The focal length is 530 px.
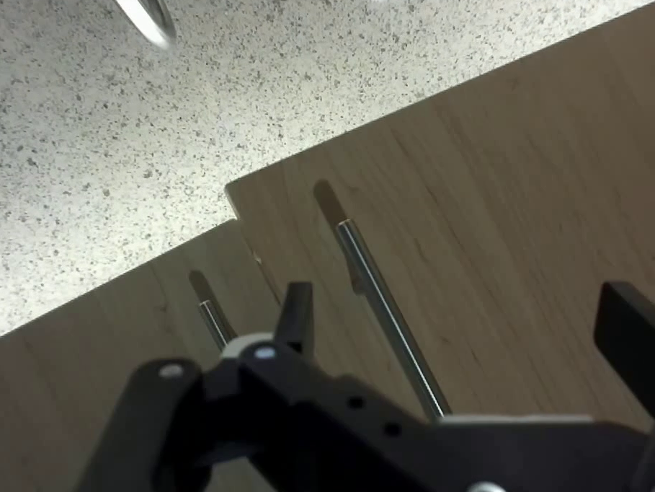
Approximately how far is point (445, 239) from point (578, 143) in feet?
0.436

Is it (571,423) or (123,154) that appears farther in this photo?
(123,154)

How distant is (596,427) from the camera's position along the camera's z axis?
9.3 centimetres

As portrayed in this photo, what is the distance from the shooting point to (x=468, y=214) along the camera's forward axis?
1.365 ft

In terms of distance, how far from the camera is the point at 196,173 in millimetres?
724

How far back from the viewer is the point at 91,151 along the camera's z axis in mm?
728

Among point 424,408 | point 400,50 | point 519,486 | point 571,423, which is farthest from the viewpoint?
point 400,50

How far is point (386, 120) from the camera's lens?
16.57 inches

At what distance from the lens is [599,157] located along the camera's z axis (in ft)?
1.360

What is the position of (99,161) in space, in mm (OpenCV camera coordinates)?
(-303, -113, 727)

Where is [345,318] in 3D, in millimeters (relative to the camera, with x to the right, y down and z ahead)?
(15, 57, 416)

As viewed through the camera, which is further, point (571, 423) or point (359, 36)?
point (359, 36)

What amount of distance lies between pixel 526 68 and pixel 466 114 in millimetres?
61

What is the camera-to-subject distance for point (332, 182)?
42.1 cm

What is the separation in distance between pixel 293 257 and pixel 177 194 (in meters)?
0.359

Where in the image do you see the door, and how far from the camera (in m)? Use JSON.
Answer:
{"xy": [506, 169], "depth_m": 0.416}

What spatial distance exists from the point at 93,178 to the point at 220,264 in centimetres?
39.4

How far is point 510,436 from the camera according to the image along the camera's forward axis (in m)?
0.091
